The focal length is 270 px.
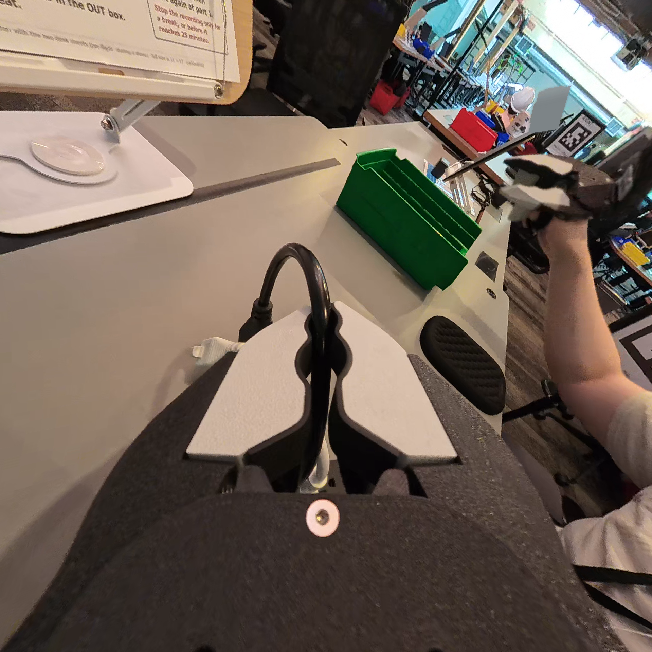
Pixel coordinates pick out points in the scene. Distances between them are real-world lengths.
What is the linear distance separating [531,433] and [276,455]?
2.198 m

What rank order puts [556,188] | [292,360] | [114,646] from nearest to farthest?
[114,646], [292,360], [556,188]

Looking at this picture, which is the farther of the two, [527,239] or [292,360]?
[527,239]

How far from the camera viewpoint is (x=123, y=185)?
0.334m

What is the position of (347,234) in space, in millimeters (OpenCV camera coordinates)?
(42, -178, 534)

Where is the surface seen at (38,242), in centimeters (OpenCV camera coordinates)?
(-27.1, -7.8, 25.7)

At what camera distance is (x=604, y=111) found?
4.525 metres

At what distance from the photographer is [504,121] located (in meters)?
2.842

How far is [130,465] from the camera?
0.199 feet

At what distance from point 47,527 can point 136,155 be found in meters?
0.416

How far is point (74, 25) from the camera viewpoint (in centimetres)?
19.0

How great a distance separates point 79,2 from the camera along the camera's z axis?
188 mm

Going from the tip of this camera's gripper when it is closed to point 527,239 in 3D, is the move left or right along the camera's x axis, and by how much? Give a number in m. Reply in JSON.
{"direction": "right", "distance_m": 1.432}

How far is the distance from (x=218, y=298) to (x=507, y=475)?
31.6cm

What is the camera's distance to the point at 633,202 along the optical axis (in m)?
0.376

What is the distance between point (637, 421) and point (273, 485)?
52.2 cm

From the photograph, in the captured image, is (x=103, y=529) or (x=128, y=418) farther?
(x=128, y=418)

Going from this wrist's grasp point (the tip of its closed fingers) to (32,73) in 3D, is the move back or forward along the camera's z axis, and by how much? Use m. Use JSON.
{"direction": "forward", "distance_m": 0.030}

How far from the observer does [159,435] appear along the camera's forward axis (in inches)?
2.63

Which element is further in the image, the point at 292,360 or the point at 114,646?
the point at 292,360

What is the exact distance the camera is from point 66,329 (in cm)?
23.3

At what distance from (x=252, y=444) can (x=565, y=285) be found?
612 mm

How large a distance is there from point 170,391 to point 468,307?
60.5cm

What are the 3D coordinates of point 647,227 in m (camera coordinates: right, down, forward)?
(4.221, -1.300, 3.592)

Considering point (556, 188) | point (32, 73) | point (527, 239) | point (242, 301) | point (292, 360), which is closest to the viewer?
point (292, 360)

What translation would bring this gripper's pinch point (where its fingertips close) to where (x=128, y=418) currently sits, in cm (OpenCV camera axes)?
(-15.9, 8.3, 7.8)

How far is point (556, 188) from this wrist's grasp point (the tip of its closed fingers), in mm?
460
